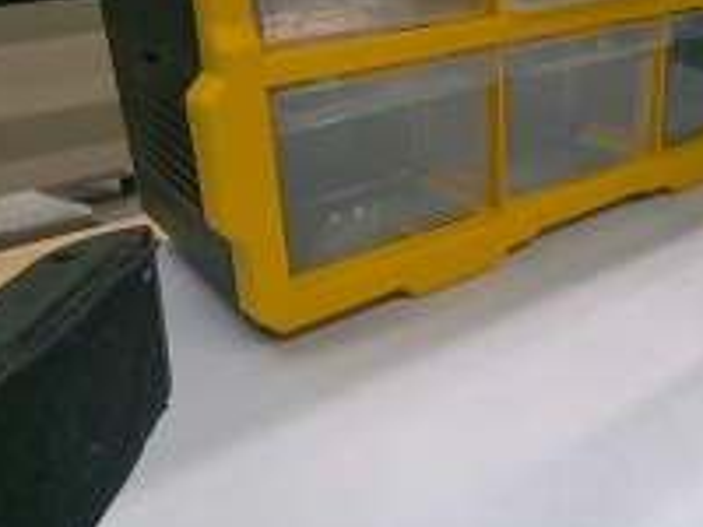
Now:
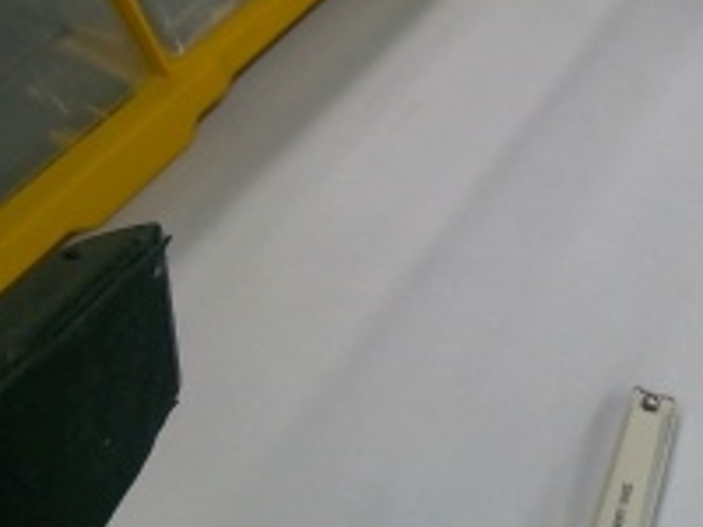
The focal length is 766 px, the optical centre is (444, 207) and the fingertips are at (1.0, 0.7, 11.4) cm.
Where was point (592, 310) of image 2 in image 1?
out of view
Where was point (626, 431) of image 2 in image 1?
out of view
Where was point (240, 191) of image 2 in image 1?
[536, 299]
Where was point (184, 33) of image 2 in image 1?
[518, 186]
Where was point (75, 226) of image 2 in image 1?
[404, 285]
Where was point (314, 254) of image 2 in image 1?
[597, 348]
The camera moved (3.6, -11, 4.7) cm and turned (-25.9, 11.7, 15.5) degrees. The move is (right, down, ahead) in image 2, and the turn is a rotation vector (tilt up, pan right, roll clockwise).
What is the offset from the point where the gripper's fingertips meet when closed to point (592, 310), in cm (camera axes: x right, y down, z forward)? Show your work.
Same point in image 1: out of view, so can't triangulate
Depth: about 23.2 cm
Right of the camera = (x - centre x) * depth / focal length = (592 - 444) * 23.2 / 766 = 4.5 cm
Down from the camera = (y - centre y) * depth / focal length = (310 - 207) * 23.2 / 766 = 3.1 cm
Offset = (right, down, depth) - fingertips = (4.5, 3.1, 23.2) - (1.0, 0.7, 11.4) = (3.5, 2.4, 11.8) cm
If I closed now, would that point be between the fingertips? no
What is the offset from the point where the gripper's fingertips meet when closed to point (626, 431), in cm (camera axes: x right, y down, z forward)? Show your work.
Same point in image 1: out of view, so can't triangulate
Depth: about 19.6 cm
Right of the camera = (x - centre x) * depth / focal length = (626 - 444) * 19.6 / 766 = 4.7 cm
Down from the camera = (y - centre y) * depth / focal length = (431 - 207) * 19.6 / 766 = 5.7 cm
Offset = (right, down, depth) - fingertips = (4.7, 5.7, 19.6) - (1.0, 0.7, 11.4) = (3.7, 5.0, 8.2) cm
If I closed now, would that point be between the fingertips? no
